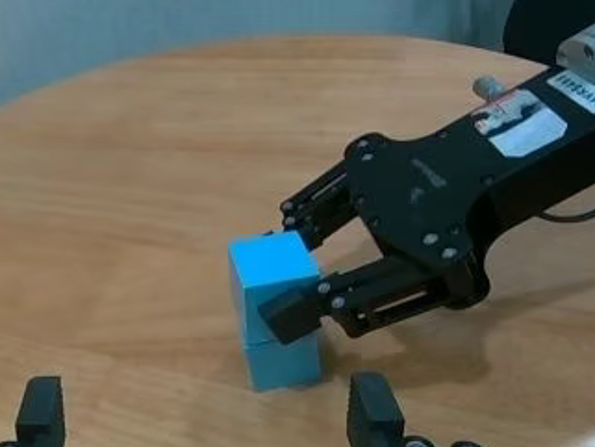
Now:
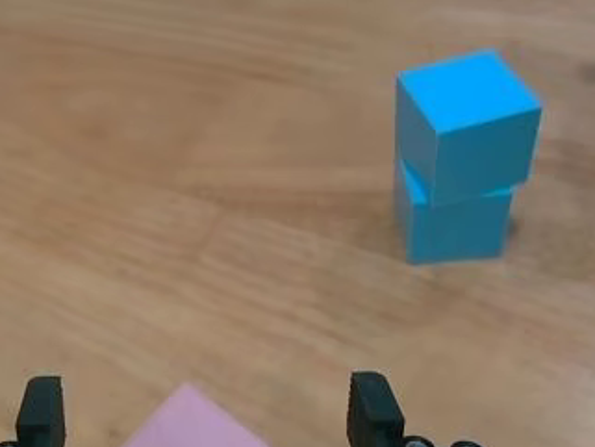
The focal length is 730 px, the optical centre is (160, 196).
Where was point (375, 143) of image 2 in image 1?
[230, 293]
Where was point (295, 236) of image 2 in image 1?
[171, 378]
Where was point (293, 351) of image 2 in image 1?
out of view
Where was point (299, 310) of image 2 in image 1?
[174, 439]
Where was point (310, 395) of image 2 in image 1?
out of view
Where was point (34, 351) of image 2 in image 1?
out of view
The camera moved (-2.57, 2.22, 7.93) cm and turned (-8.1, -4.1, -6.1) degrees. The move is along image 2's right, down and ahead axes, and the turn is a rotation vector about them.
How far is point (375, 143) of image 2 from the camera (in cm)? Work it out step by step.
Same point in image 1: (230, 293)
Lens distortion: small
Corrected for the turn = (230, 293) rotated by (8.1, 4.1, 6.1) degrees = (277, 199)
Shift in x = 277 - 375 = -98 px
Pixels from centre = 277 - 160 = 117 px
Depth = (focal length * move right - pixels from centre * move ahead) / shift = (730 * (-2.57) - 117 * 7.93) / (-98) = (-1876.1 - 927.81) / (-98) = -2803.91 / (-98) = 28.6 cm
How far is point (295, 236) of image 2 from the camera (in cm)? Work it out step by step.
Same point in image 1: (171, 378)
Lens distortion: small
Corrected for the turn = (171, 378) rotated by (8.1, 4.1, 6.1) degrees = (209, 275)
Shift in x = 209 - 295 = -86 px
Pixels from centre = 209 - 160 = 49 px
Depth = (focal length * move right - pixels from centre * move ahead) / shift = (730 * (-2.57) - 49 * 7.93) / (-86) = (-1876.1 - 388.57) / (-86) = -2264.67 / (-86) = 26.3 cm
